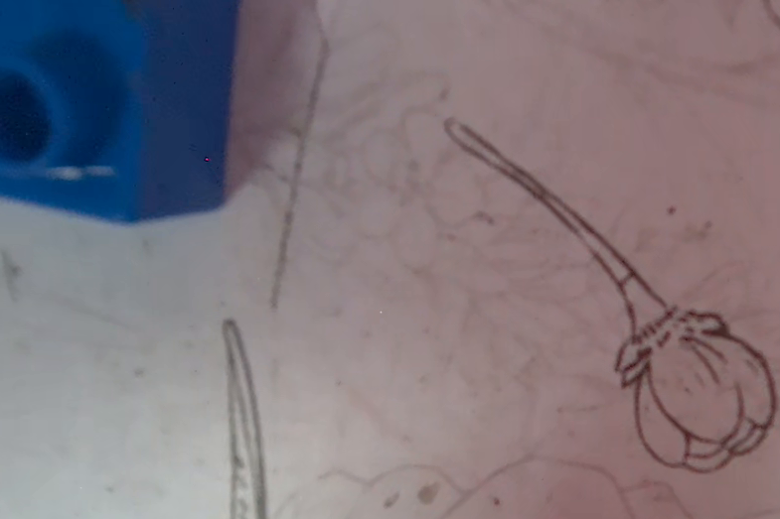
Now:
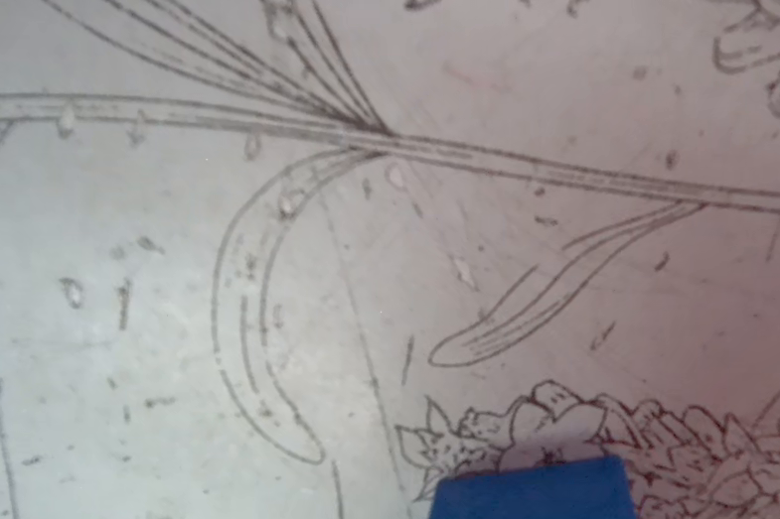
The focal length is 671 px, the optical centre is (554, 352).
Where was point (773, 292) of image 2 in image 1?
out of view
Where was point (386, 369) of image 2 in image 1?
out of view
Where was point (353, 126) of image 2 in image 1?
out of view
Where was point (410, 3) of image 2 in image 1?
out of view
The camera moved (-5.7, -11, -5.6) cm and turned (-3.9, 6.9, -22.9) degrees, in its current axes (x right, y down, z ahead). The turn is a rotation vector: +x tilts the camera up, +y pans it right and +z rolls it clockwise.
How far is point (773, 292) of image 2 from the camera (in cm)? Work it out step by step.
Match in image 1: out of view, so can't triangulate
Depth ≈ 10.4 cm
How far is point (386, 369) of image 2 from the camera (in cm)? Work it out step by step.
Match in image 1: out of view, so can't triangulate
Depth ≈ 10.7 cm
